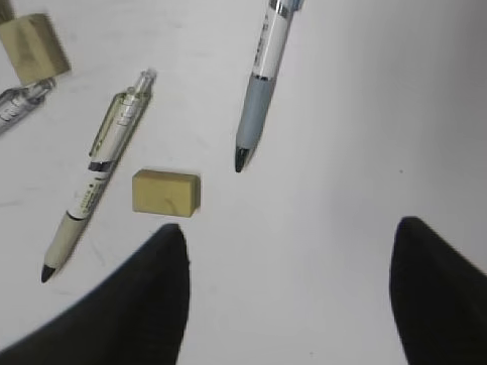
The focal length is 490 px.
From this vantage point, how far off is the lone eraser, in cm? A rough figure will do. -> 27
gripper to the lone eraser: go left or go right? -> left
